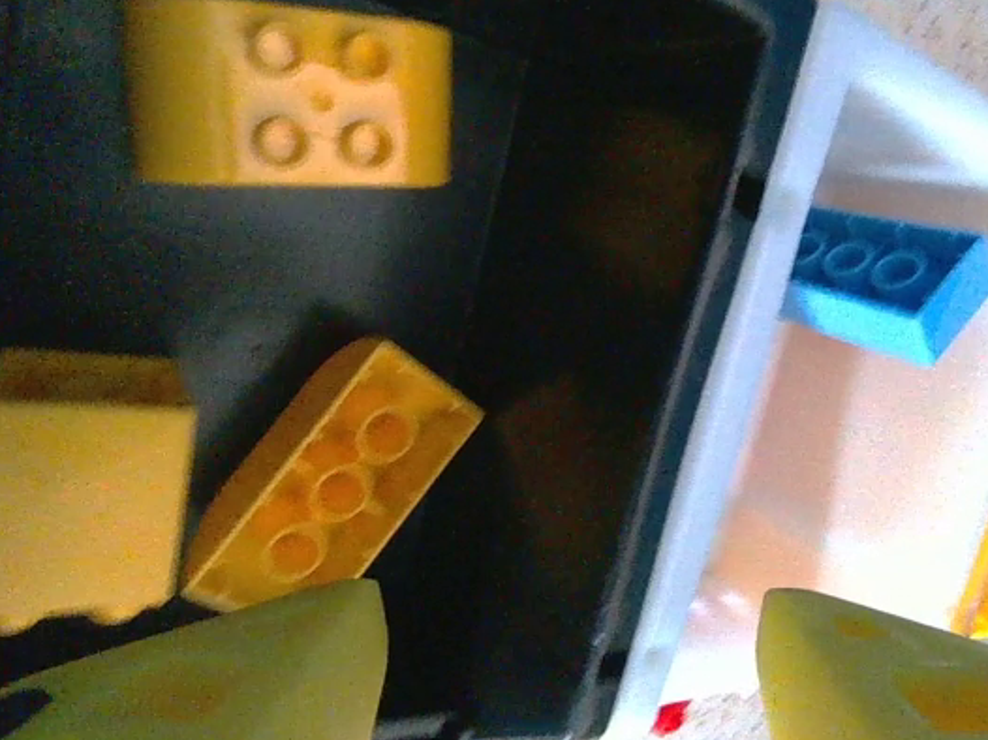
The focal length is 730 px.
Q: Before grasping the blue brick at (887, 280), should you move the gripper right?
A: yes
Q: Along the tool's pointing axis, how far past the tip is the blue brick at (887, 280) (inches)? Roughly is fine. Say it as you would aloud.
A: five inches
